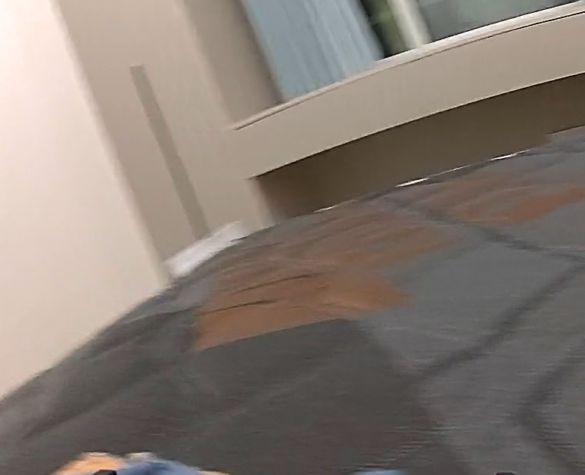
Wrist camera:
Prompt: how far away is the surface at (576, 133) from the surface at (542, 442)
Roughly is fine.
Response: Around 198 centimetres

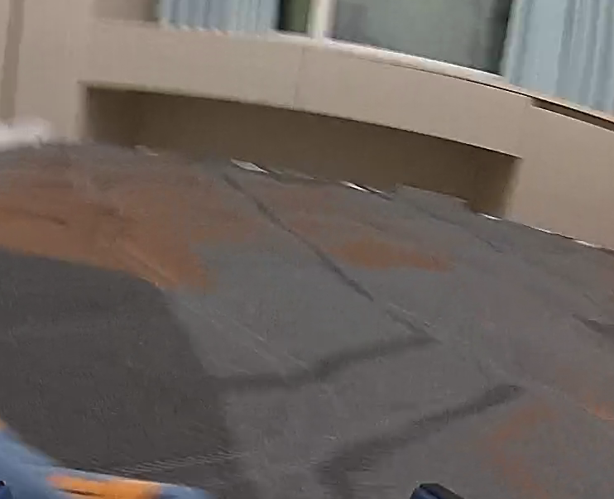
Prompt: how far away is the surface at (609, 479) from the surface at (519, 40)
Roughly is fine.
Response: Around 206 centimetres

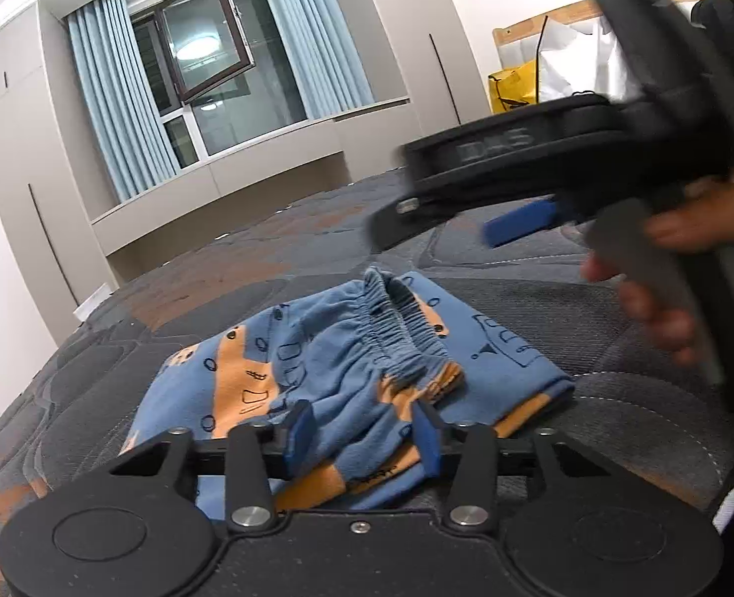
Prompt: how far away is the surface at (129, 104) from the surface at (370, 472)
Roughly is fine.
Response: Around 250 centimetres

